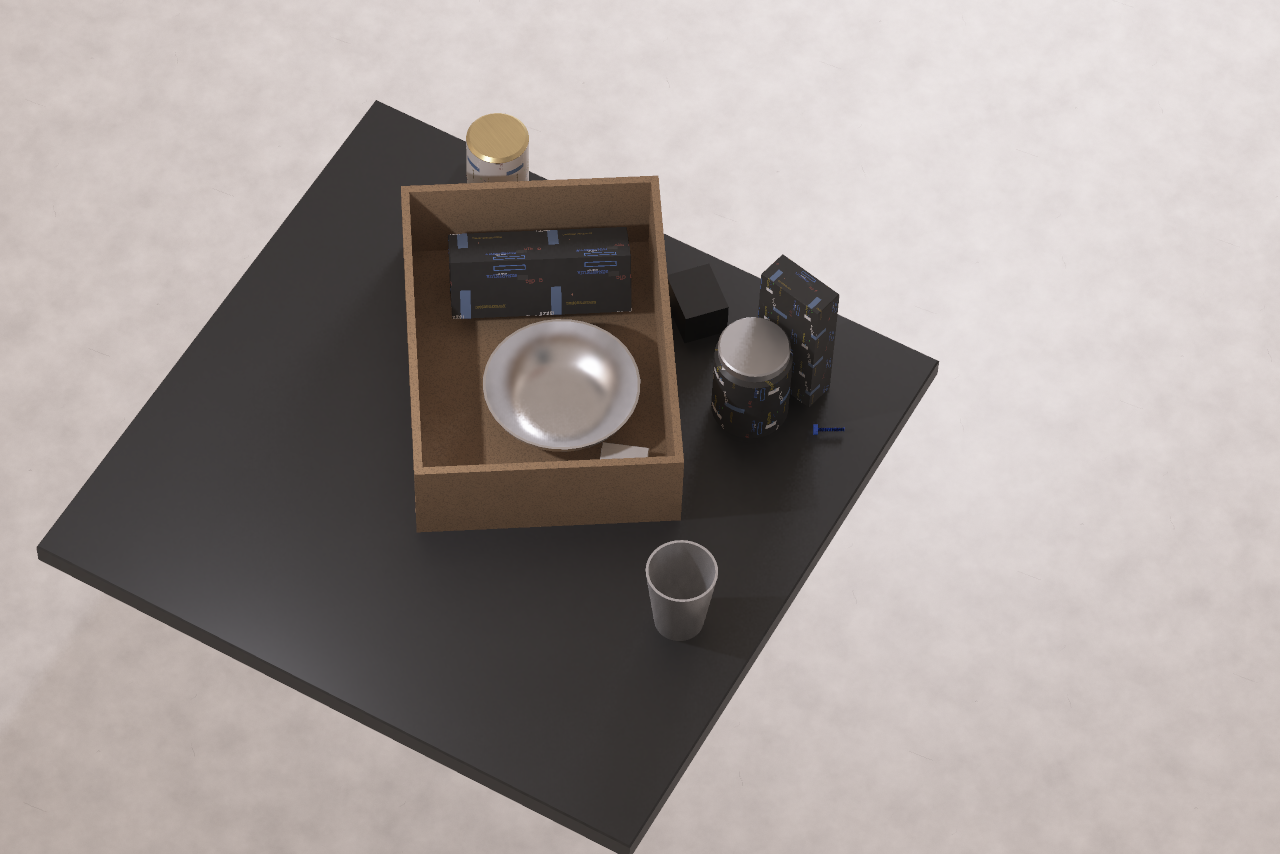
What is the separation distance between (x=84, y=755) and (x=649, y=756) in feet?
4.048

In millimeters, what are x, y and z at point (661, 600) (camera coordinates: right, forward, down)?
(24, 4658, 190)

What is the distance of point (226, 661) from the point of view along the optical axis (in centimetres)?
571.9

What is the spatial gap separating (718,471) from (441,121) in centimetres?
150.9

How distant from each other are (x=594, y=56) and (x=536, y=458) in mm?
1560

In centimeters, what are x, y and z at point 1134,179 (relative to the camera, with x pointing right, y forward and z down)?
(72.3, 620.5, -36.2)

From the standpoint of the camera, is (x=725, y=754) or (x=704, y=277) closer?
(x=704, y=277)

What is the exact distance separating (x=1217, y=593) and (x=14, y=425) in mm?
1682

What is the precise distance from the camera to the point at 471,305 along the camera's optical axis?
16.159ft

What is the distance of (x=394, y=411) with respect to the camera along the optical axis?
4.899 meters

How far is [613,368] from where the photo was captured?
16.099ft

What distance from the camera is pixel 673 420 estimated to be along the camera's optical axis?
4757 millimetres

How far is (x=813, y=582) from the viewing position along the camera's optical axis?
5.809 meters

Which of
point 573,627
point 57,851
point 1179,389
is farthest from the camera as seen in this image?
point 1179,389

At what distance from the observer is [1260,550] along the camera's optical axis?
230.50 inches

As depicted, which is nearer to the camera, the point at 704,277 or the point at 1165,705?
the point at 704,277

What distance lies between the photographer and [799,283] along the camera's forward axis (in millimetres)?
4782
